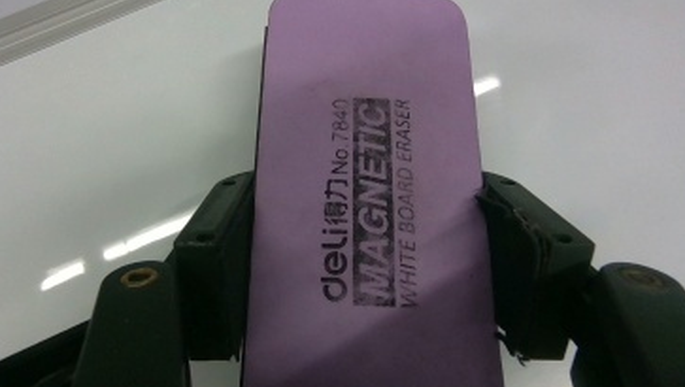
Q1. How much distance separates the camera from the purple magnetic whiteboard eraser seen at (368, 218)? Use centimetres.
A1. The range from the camera to the purple magnetic whiteboard eraser seen at (368, 218) is 8.1 cm.

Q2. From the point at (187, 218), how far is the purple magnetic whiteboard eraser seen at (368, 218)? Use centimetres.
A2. The segment joining the point at (187, 218) and the purple magnetic whiteboard eraser seen at (368, 218) has a length of 6.2 cm.

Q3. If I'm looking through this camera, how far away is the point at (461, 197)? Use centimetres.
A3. The point at (461, 197) appears at a camera distance of 8.4 cm.

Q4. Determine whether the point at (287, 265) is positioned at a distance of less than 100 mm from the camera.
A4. Yep

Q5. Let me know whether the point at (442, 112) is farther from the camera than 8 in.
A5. Nope

